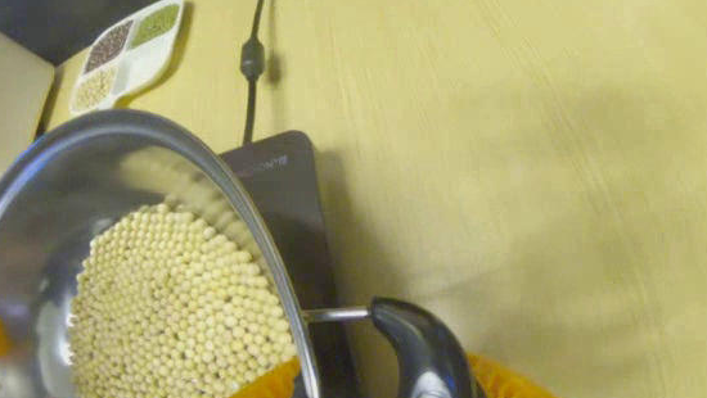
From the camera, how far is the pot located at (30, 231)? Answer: about 203 millimetres
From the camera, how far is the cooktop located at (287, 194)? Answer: about 211 millimetres
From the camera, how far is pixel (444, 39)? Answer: about 299 millimetres
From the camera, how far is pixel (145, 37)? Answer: about 380 millimetres
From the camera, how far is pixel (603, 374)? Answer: about 180 millimetres
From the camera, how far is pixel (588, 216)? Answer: about 218 millimetres
